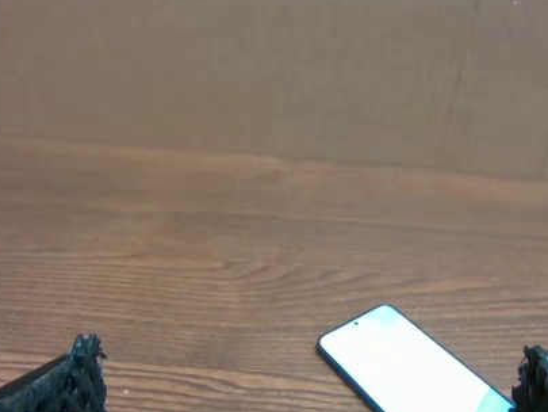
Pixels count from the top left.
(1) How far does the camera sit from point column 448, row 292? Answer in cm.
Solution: approx. 37.4 cm
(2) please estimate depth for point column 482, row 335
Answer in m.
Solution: approx. 0.328 m
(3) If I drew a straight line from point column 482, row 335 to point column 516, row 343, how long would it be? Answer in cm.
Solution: approx. 2.6 cm
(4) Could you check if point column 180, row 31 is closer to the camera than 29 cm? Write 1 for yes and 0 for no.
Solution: 0
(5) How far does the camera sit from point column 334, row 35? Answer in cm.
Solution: approx. 54.5 cm
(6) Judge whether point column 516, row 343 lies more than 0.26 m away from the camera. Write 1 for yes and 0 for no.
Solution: 1
